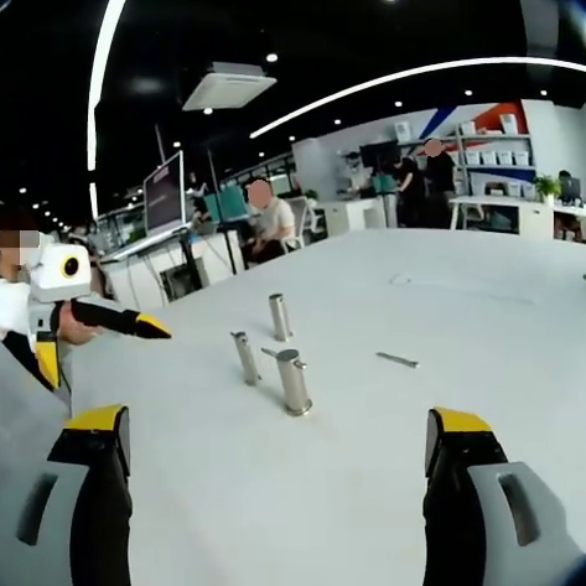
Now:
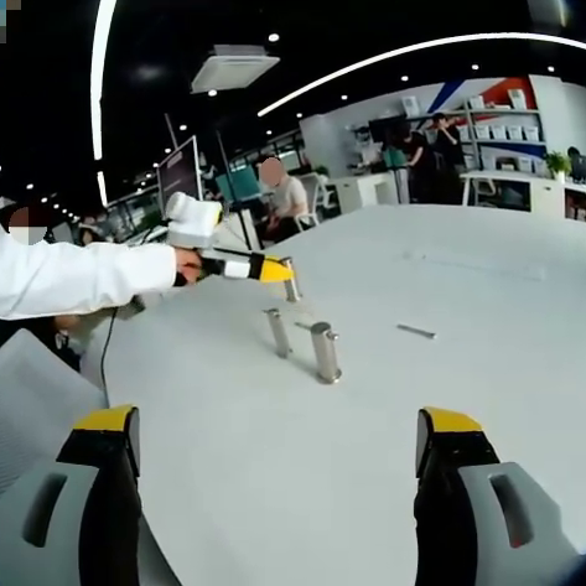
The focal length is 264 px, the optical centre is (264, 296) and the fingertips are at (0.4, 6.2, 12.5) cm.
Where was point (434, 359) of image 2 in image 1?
[415, 387]
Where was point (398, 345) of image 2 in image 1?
[376, 375]
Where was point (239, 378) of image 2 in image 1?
[202, 405]
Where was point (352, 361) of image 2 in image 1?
[324, 391]
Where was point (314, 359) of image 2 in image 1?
[281, 389]
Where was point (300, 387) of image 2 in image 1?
[268, 417]
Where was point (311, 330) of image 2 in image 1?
[277, 357]
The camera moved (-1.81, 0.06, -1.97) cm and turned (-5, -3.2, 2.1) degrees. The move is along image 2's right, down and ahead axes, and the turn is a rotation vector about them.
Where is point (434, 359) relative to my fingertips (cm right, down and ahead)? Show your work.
Same point in image 1: (415, 387)
Lens distortion: too large to triangulate
Estimated depth ≈ 22.9 cm
Right of the camera ≈ 17.7 cm
Down from the camera ≈ 6.6 cm
From the fingertips = (right, down, depth) - fingertips = (17.7, 6.6, 22.9) - (0.4, 6.2, 12.5) = (17.3, 0.4, 10.4) cm
Between the fingers? no
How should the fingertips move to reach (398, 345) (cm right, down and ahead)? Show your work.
Same point in image 1: (376, 375)
Lens distortion: too large to triangulate
Estimated depth ≈ 26.9 cm
Right of the camera ≈ 15.2 cm
Down from the camera ≈ 5.6 cm
From the fingertips = (right, down, depth) - fingertips = (15.2, 5.6, 26.9) - (0.4, 6.2, 12.5) = (14.8, -0.6, 14.4) cm
Between the fingers? no
